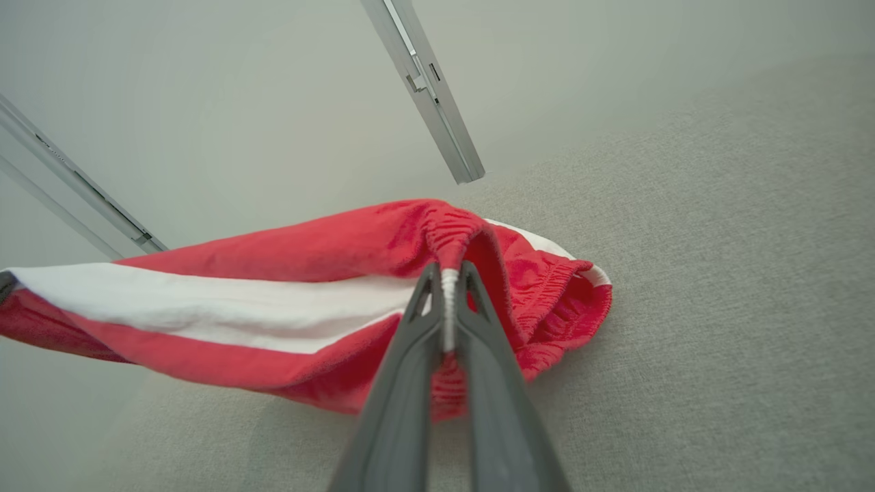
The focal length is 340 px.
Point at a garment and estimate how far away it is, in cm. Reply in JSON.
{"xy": [260, 311], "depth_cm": 13.4}
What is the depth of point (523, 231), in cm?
29.9
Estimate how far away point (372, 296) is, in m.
0.123
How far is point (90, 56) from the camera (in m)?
0.733
